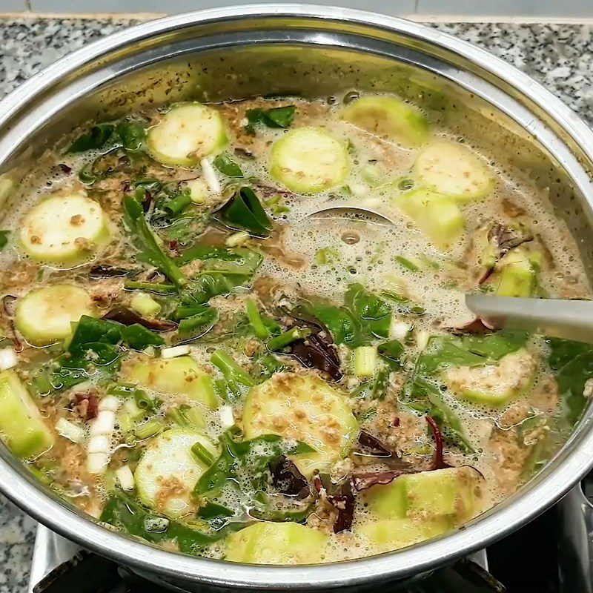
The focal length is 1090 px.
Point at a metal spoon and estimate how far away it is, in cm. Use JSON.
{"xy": [352, 215], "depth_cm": 60.3}
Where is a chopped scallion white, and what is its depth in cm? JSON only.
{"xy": [210, 176], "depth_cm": 61.8}
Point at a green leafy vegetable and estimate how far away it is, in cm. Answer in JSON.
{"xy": [159, 525], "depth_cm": 49.5}
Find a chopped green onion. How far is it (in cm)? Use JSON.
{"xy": [150, 287], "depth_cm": 56.8}
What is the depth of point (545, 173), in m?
0.591
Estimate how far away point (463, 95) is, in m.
0.604
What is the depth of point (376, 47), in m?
0.609
